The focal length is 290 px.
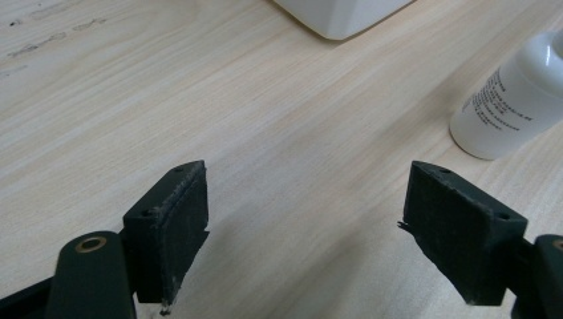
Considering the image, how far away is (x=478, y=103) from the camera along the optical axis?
12.7cm

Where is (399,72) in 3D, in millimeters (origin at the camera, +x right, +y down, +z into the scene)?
(68, -50, 166)

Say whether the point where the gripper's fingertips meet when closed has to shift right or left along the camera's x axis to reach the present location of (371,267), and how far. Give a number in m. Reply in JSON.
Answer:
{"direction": "right", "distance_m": 0.027}

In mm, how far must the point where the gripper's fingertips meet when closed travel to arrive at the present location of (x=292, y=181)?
18

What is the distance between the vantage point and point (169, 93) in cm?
14.8

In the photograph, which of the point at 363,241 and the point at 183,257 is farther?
the point at 363,241

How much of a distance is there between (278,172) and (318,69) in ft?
0.222

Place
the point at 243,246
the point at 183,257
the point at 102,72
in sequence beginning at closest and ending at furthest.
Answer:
1. the point at 183,257
2. the point at 243,246
3. the point at 102,72

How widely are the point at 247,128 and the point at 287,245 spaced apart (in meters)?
0.059

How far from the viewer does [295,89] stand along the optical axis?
155 millimetres

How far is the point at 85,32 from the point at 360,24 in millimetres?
157

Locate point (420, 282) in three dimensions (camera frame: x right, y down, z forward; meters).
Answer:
(0.056, 0.049, 0.115)

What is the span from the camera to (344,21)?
0.155 metres

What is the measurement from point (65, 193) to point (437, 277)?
0.521ft

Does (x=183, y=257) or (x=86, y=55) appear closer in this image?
(x=183, y=257)

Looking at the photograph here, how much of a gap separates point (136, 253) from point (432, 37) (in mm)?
200

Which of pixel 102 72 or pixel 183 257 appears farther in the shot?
pixel 102 72

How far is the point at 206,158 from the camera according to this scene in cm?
13.3

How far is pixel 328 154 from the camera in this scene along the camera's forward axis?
0.138m

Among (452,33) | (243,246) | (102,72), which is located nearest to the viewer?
(243,246)

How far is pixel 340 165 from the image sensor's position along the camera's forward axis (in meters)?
0.136

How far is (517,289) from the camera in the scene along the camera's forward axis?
65mm

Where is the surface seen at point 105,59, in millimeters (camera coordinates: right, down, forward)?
(-96, -55, 156)

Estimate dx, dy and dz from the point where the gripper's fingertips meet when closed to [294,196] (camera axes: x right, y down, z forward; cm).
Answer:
(-0.4, 0.9, 1.4)

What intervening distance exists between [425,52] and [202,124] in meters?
0.140

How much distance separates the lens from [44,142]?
0.131m

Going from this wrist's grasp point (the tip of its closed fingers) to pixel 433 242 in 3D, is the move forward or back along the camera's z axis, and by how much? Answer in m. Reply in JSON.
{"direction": "back", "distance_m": 0.029}
